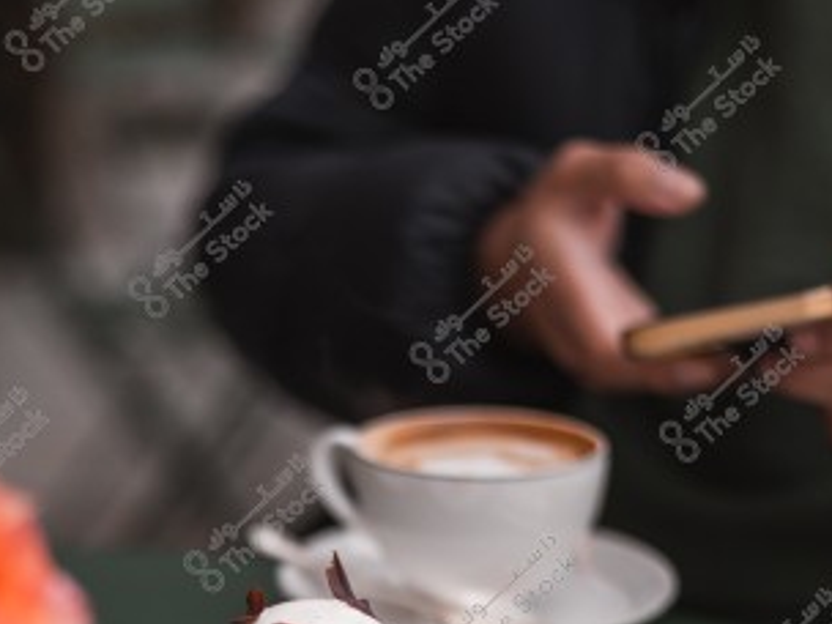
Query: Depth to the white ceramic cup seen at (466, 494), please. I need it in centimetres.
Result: 116.4
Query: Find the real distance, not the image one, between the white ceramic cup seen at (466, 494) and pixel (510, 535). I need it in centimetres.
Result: 2.2
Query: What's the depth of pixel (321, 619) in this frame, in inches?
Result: 39.3
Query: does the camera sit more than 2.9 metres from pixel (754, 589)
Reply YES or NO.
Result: NO
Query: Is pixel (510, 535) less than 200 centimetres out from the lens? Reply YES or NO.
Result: YES
